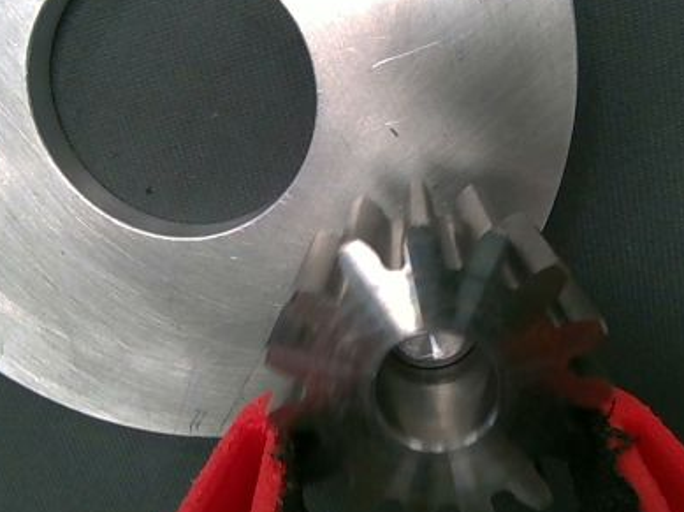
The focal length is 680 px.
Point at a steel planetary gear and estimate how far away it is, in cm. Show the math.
Pixel: (412, 394)
Endpoints: (363, 494), (518, 215)
Span in pixels = √((518 - 363)² + (494 - 215)²) = 319 px
Physical span ≈ 4.0 cm
Distance from the camera = focal length · physical span / span in pixels = 680 · 4.0 / 319 = 8.5 cm
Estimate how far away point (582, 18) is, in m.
0.111
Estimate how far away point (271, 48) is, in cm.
11.4
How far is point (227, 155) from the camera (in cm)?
12.1
